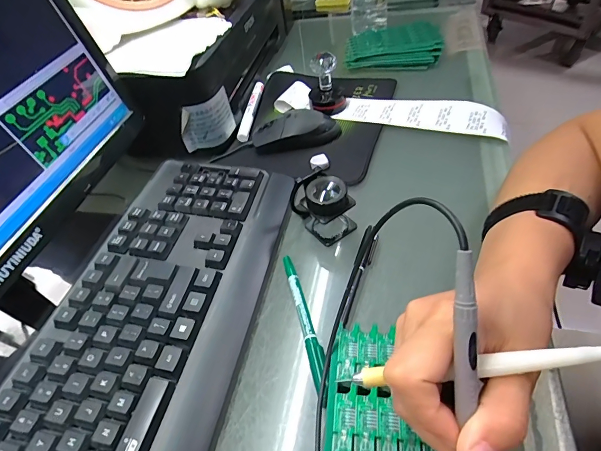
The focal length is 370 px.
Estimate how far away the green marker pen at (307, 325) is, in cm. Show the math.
Opposite edges: (286, 255), (319, 390)
Physical span across the line of sight ≈ 11.5 cm
Span in the image = √((319 - 286)² + (390 - 255)²) = 139 px
Depth = focal length · physical span / span in the image = 370 · 11.5 / 139 = 30.6 cm
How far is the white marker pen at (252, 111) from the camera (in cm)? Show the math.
Opposite edges: (259, 80), (241, 142)
Physical span across the line of sight ≈ 9.5 cm
Span in the image = √((259 - 241)² + (142 - 80)²) = 65 px
Depth = focal length · physical span / span in the image = 370 · 9.5 / 65 = 54.1 cm
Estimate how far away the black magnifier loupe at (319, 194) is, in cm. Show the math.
Opposite edges: (310, 160), (356, 228)
Physical span across the line of sight ≈ 8.2 cm
Span in the image = √((356 - 310)² + (228 - 160)²) = 82 px
Depth = focal length · physical span / span in the image = 370 · 8.2 / 82 = 37.0 cm
